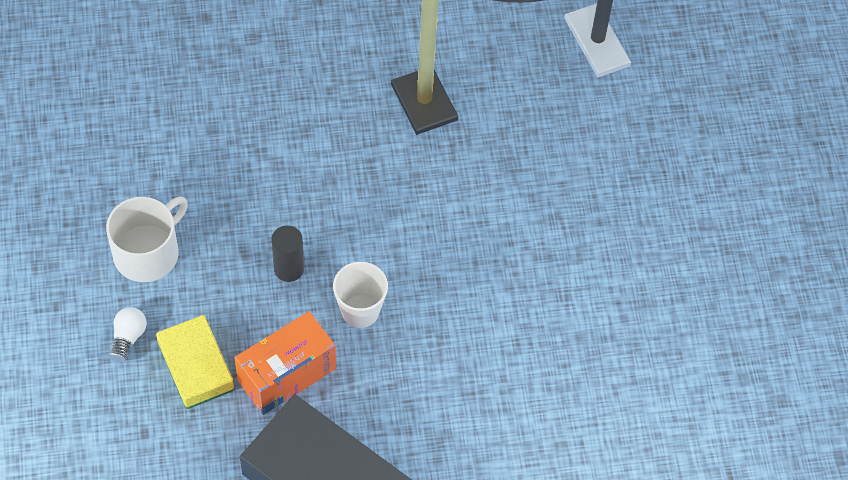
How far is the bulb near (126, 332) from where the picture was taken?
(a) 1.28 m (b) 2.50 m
b
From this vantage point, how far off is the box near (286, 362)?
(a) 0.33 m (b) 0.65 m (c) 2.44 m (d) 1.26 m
c
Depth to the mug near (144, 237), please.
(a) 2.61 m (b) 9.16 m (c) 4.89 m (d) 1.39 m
a
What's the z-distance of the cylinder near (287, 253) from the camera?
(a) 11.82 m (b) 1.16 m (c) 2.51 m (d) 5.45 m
c
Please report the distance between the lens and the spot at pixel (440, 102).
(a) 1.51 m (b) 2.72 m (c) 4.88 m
b
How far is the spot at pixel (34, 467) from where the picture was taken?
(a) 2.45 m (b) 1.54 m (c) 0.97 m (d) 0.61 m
a
